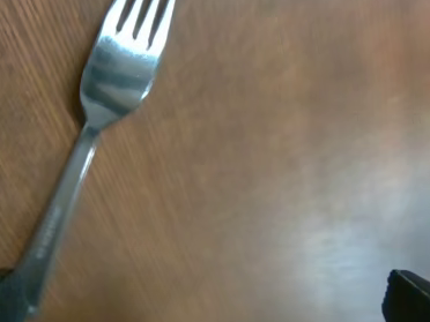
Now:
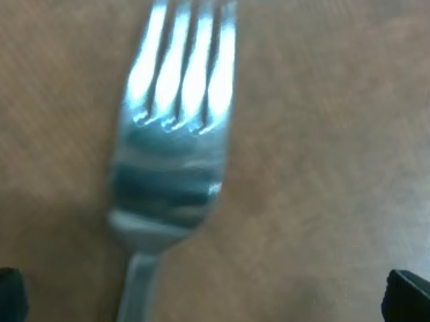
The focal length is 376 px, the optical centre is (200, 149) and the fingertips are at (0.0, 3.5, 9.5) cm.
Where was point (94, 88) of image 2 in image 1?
[81, 10]
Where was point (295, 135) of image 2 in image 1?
[200, 72]
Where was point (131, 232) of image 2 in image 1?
[87, 108]
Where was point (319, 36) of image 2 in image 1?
[225, 14]
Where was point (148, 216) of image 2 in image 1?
[101, 98]
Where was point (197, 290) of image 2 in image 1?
[118, 162]
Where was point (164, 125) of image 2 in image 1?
[124, 44]
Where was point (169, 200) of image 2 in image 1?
[116, 91]
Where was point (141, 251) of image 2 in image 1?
[90, 121]
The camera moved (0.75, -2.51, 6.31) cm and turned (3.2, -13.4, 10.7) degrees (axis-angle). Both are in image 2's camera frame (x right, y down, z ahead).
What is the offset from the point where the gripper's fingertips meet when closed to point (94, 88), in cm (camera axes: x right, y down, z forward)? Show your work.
Same point in image 1: (81, 10)
Lens distortion: small
Corrected for the turn = (81, 10) rotated by (-3.2, 13.4, -10.7) degrees = (153, 55)
Parallax in x = 153 - 94 = 59 px
Pixels from centre = 153 - 200 = -47 px
Depth = (focal length · move right - pixels from centre · move ahead) / parallax = (376 · 0.75 - (-47) · 6.31) / 59 = (282 - (-296.57)) / 59 = 578.57 / 59 = 9.8 cm
Right of the camera = (x - centre x) · depth / focal length = (94 - 200) · 9.8 / 376 = -2.8 cm
Down from the camera = (y - centre y) · depth / focal length = (88 - 149) · 9.8 / 376 = -1.6 cm
From the fingertips = (right, down, depth) - fingertips = (-2.8, -1.6, 9.8) - (0.0, 3.5, 9.5) = (-2.8, -5.1, 0.3) cm
Between the fingers? no
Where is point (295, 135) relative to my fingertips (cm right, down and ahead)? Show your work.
Same point in image 1: (200, 72)
Lens distortion: small
Corrected for the turn = (200, 72) rotated by (-3.2, 13.4, -10.7) degrees = (276, 85)
Parallax in y = 85 - 135 = -50 px
Pixels from centre = 85 - 149 = -64 px
Depth = (focal length · move down - pixels from centre · move ahead) / parallax = (376 · (-2.51) - (-64) · 6.31) / (-50) = (-943.76 - (-403.84)) / (-50) = -539.92 / (-50) = 10.8 cm
Right of the camera = (x - centre x) · depth / focal length = (295 - 200) · 10.8 / 376 = 2.7 cm
Down from the camera = (y - centre y) · depth / focal length = (135 - 149) · 10.8 / 376 = -0.4 cm
From the fingertips = (right, down, depth) - fingertips = (2.7, -0.4, 10.8) - (0.0, 3.5, 9.5) = (2.7, -3.9, 1.3) cm
Between the fingers? no
